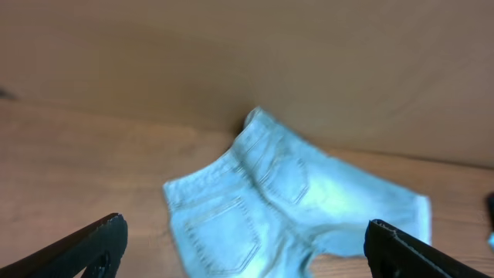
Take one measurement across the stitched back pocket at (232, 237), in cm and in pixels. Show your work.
Real size ~ 12.4 cm
Edge pixels: (198, 255), (253, 227)
Apparent size = sqrt((253 - 198)**2 + (255 - 227)**2) = 62 px
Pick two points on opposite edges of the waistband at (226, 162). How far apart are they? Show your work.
Real size ~ 29.6 cm
Edge pixels: (170, 209), (276, 121)
Apparent size = sqrt((276 - 170)**2 + (209 - 121)**2) = 138 px
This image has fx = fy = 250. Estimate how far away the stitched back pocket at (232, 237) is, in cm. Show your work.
Depth = focal length * real size / apparent size = 250 * 12.4 / 62 = 50.0 cm
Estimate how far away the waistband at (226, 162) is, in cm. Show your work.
Depth = focal length * real size / apparent size = 250 * 29.6 / 138 = 53.6 cm
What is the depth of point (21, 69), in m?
0.471
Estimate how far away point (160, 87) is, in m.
0.491
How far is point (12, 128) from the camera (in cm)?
54.1
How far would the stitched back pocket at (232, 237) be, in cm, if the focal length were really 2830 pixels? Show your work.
Depth = focal length * real size / apparent size = 2830 * 12.4 / 62 = 566.0 cm
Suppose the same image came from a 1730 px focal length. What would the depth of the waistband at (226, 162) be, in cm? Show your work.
Depth = focal length * real size / apparent size = 1730 * 29.6 / 138 = 371.1 cm
